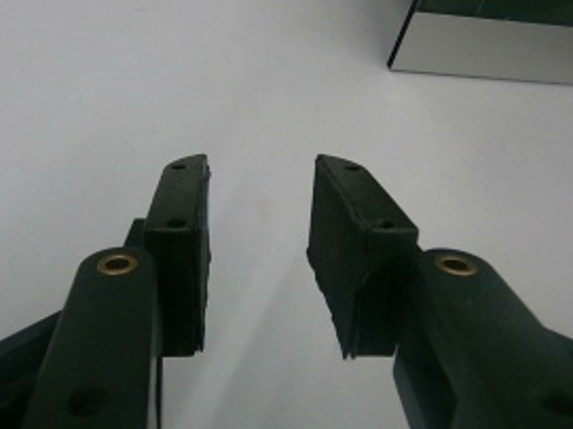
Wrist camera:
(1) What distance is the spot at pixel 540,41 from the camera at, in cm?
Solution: Roughly 23.1 cm from the viewpoint.
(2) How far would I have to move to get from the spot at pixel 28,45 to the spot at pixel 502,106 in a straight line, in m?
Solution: Around 0.227 m.
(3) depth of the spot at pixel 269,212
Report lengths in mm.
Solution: 176 mm from the camera.
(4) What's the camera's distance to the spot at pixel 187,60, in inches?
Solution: Its depth is about 8.2 in.
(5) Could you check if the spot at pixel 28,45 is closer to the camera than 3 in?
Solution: no
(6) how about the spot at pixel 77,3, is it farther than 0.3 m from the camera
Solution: no
